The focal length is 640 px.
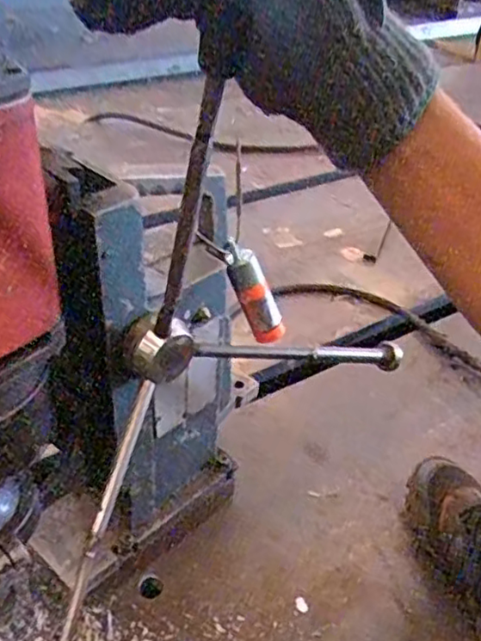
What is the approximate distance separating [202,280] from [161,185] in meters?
0.093

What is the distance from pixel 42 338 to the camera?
17.25 inches

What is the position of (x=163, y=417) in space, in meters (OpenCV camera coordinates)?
(-0.076, 0.097, 0.633)

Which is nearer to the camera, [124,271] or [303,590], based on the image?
[124,271]

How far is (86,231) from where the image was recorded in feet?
1.421

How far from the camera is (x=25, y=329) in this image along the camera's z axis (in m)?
0.420

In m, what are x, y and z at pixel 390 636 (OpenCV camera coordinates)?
(0.160, 0.337, 0.661)

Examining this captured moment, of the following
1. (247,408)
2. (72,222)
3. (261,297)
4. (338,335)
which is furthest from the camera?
(338,335)

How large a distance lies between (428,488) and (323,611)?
0.615 ft

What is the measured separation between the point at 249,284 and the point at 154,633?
374 millimetres

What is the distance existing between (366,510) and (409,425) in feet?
0.596

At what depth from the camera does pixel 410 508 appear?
0.759 meters

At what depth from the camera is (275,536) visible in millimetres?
749

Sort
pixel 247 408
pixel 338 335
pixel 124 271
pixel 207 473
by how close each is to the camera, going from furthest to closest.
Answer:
pixel 338 335 → pixel 247 408 → pixel 207 473 → pixel 124 271

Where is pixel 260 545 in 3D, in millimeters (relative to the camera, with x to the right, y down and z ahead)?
(23, 264, 739)

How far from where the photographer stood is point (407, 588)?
70.8cm

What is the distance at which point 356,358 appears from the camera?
636mm

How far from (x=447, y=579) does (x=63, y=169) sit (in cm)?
57.1

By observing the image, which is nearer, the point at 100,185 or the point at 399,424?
the point at 100,185

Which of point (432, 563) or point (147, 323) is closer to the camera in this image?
point (147, 323)

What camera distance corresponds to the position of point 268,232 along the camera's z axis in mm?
1333

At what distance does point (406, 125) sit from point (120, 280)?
0.833 ft

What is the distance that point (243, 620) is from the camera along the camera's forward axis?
668mm
